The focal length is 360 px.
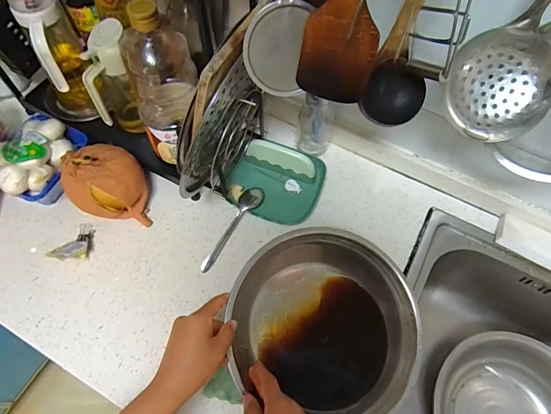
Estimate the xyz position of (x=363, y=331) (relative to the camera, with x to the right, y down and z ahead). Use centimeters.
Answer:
(12.3, 17.5, 50.4)

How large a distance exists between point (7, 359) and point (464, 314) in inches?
40.27

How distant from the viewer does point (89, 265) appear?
0.56m

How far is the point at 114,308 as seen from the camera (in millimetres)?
532

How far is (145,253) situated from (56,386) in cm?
82.9

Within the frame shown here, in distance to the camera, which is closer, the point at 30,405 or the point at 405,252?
the point at 405,252

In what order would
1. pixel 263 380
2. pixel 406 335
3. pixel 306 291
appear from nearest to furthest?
pixel 263 380, pixel 406 335, pixel 306 291

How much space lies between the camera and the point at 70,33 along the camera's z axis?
0.64 metres

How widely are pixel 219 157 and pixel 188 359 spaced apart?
0.939 feet

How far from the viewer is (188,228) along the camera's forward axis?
0.59 meters

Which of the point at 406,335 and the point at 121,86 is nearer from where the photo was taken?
the point at 406,335

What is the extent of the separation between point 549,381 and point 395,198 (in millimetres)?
405

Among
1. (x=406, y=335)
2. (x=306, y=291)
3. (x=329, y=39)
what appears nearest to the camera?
(x=329, y=39)

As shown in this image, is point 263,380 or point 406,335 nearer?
point 263,380

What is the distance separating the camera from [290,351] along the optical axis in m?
0.49

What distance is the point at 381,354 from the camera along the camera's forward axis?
489mm

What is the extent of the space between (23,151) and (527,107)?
2.184ft

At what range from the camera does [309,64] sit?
396mm

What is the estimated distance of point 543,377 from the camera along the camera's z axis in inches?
24.41

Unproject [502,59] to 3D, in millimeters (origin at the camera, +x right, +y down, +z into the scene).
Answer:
(248, -161, 395)

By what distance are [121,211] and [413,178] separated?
1.625ft

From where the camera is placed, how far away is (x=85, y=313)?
52.8 centimetres

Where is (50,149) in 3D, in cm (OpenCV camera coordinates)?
(-34.9, -8.8, 55.9)
